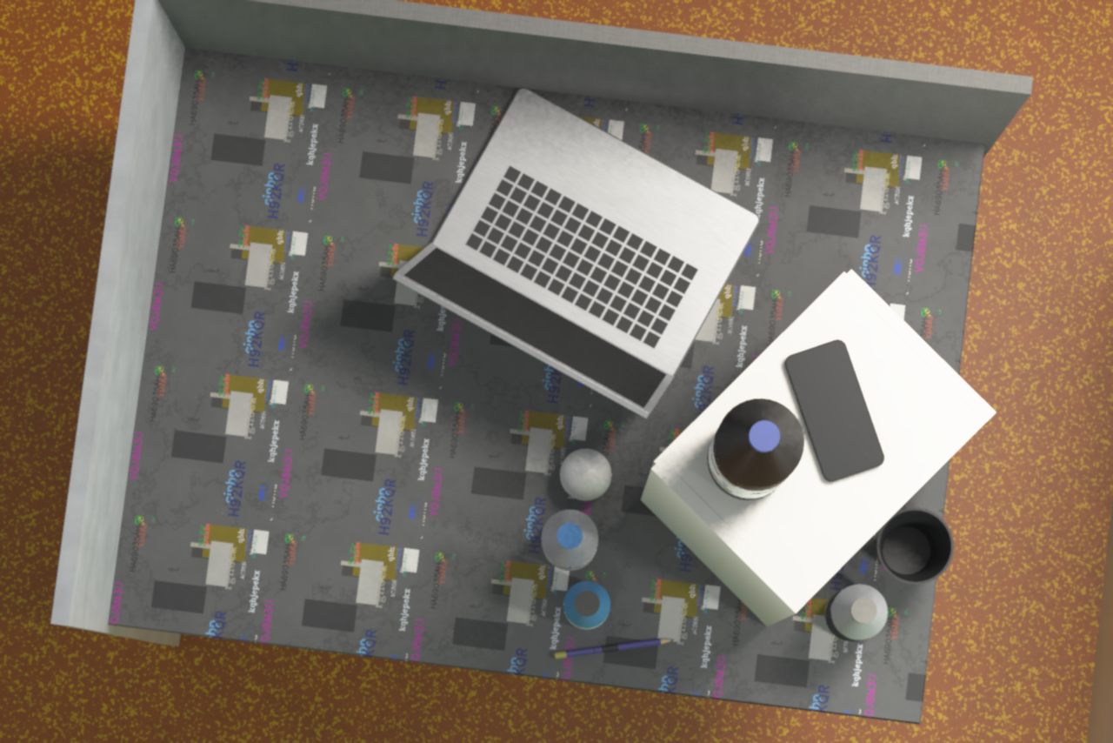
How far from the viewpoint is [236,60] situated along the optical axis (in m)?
4.361

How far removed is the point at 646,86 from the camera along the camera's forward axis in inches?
167.03

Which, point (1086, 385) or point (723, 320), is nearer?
point (723, 320)

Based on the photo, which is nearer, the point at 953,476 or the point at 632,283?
the point at 632,283

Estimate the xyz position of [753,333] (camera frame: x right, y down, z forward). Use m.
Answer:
(0.240, -0.046, 4.326)

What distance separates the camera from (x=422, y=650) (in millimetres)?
4290

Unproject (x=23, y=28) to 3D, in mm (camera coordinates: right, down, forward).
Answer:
(-779, -501, 5180)

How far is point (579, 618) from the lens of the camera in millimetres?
4189

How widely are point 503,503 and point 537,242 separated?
0.321m

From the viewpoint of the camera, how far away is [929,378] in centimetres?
377.6

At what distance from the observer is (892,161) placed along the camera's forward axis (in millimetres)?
4346

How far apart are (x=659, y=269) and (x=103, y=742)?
1.265 meters

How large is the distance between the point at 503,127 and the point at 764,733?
45.59 inches

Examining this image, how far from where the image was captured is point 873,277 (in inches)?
170.57

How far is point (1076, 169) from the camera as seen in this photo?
5.155m

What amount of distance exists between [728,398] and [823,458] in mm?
120
